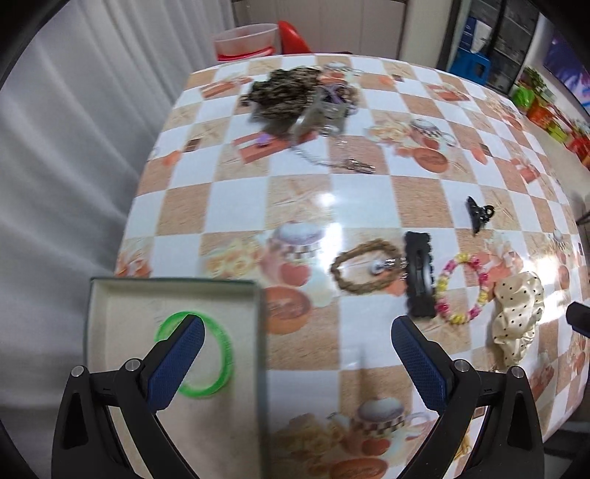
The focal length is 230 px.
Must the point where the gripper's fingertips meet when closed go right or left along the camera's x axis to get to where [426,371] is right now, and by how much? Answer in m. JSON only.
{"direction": "right", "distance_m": 0.050}

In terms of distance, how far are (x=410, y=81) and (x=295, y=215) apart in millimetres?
363

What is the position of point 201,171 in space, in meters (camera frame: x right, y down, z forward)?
(-0.118, -0.099, 0.251)

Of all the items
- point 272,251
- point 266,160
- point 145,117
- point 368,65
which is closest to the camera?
point 272,251

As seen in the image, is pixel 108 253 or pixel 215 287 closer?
pixel 215 287

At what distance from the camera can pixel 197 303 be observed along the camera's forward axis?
192 millimetres

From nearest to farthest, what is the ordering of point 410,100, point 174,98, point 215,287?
point 215,287
point 410,100
point 174,98

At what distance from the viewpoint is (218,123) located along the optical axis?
28.1 centimetres

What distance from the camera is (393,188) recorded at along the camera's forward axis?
0.724 feet

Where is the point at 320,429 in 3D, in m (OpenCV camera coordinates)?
(0.020, 0.151, 0.149)

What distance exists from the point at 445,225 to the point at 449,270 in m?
0.049

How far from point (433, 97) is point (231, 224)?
40.1 cm

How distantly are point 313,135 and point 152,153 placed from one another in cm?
24.6

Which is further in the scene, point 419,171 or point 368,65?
point 368,65

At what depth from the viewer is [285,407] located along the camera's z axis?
159 millimetres

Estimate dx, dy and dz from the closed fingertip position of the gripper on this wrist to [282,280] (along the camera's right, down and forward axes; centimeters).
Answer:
(-1.3, -0.9, 6.8)

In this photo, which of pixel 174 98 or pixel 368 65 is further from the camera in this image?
pixel 174 98

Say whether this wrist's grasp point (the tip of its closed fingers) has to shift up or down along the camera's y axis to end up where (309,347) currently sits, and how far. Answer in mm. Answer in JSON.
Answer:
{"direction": "down", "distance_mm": 44}

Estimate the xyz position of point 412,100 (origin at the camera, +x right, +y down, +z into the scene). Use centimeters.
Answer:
(18.9, -24.6, 27.6)

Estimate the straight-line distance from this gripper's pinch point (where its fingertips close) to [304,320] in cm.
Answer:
6.0

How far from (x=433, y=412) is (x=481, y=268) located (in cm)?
15.2

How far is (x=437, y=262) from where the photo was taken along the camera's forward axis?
0.190 metres

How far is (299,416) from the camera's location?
0.156 meters

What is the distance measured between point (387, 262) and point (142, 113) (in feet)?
2.317

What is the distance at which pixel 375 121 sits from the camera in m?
0.259

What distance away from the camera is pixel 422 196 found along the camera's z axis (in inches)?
8.49

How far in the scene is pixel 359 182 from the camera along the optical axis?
22.6cm
